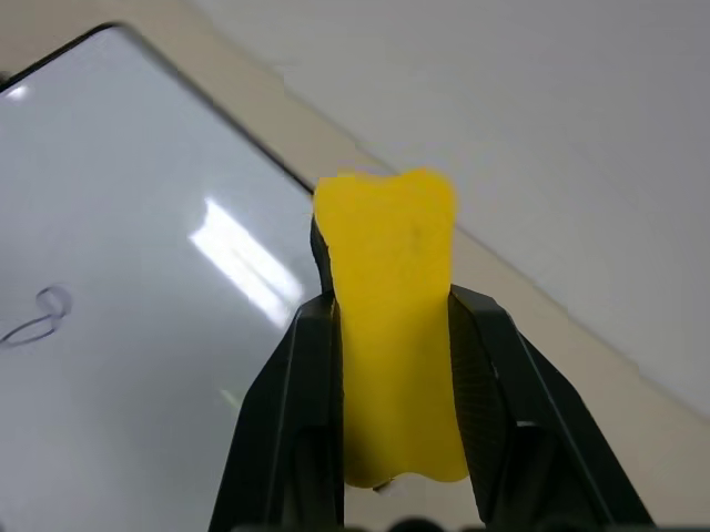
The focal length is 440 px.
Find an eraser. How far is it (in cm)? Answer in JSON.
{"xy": [393, 331], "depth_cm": 9.3}
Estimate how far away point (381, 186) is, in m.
0.098
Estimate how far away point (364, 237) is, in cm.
9.6
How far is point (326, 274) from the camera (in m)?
0.102
